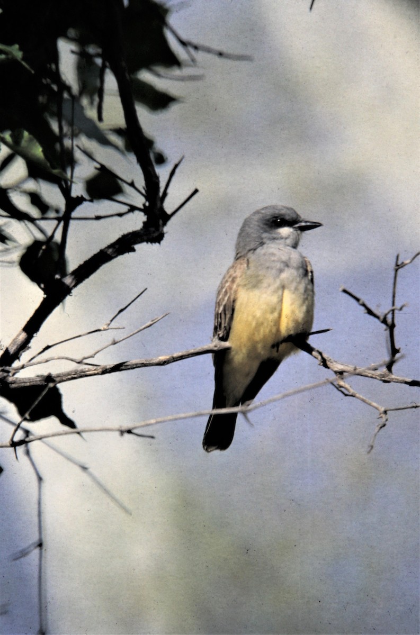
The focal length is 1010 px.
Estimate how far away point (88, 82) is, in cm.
63.5
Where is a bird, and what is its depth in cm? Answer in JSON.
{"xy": [258, 311], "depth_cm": 83.6}
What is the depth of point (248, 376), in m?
0.882
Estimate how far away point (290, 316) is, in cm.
83.2
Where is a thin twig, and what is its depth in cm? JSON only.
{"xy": [393, 318], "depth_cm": 69.4}
